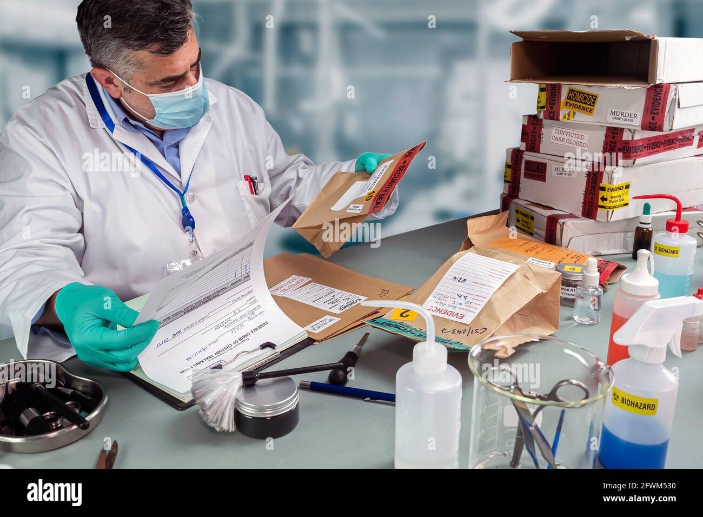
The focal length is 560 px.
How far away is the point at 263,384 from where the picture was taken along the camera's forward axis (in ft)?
2.85

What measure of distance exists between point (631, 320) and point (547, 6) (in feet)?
6.78

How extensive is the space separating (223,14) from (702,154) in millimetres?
1620

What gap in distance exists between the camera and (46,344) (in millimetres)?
1087

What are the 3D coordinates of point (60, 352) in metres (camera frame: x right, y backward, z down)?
(-0.56, -1.08, 0.18)

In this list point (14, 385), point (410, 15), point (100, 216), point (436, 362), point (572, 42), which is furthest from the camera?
point (410, 15)

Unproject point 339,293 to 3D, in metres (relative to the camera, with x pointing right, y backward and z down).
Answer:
(-0.03, -1.28, 0.08)

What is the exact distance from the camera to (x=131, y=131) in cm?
140

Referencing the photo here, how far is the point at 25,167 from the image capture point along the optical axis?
1.27m

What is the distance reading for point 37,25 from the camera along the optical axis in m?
1.67

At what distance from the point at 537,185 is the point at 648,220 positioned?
0.32m

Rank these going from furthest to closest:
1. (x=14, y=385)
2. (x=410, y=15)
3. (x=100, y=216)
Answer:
(x=410, y=15) > (x=100, y=216) > (x=14, y=385)

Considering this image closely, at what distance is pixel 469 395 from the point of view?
912mm

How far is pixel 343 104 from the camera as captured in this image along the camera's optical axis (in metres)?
2.18

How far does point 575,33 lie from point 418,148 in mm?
600

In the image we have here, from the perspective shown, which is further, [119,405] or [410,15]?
[410,15]

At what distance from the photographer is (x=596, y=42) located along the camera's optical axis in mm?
1803

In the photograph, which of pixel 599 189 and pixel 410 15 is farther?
pixel 410 15

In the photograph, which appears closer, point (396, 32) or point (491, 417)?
point (491, 417)

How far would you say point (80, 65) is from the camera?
1.81 m

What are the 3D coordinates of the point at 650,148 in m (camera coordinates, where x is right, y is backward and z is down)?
(0.81, -1.52, -0.30)

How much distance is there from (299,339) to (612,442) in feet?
1.87
